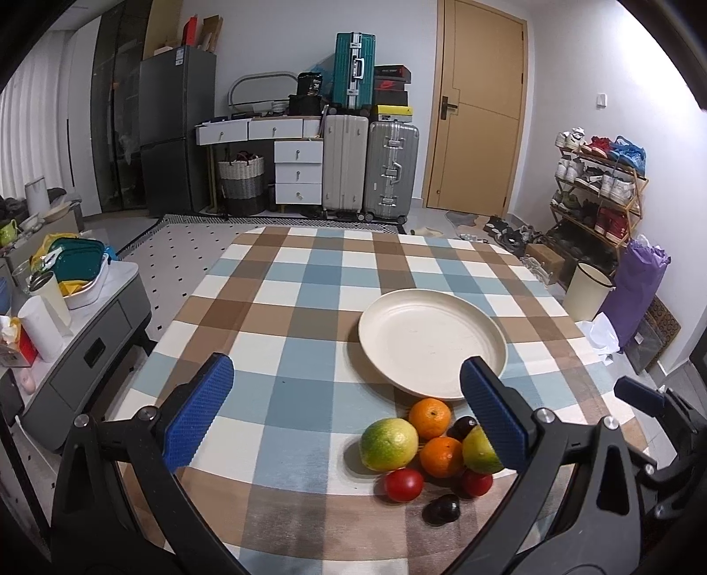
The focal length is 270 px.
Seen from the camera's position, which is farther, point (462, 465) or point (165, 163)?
point (165, 163)

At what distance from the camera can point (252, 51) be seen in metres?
1.631

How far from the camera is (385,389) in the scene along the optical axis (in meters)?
0.280

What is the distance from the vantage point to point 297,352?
0.319 meters

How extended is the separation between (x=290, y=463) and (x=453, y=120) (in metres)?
2.544

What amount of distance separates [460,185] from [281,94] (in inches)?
70.58

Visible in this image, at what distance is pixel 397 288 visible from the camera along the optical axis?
0.454m

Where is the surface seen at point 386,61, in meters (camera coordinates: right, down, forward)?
(0.336, -1.783, 1.722)

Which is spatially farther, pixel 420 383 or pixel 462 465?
pixel 420 383

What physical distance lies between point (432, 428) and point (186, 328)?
331mm

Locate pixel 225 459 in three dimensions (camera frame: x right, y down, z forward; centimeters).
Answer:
(-11.0, 16.7, 19.0)

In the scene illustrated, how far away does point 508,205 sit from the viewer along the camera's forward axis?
233.7 cm

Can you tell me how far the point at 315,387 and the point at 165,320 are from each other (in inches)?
38.84

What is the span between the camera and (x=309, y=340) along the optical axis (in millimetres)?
337

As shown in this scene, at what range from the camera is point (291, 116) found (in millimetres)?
1624

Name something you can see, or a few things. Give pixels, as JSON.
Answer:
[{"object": "dark plum", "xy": [442, 509]}]

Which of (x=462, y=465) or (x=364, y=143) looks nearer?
(x=462, y=465)

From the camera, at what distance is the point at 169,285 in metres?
1.153
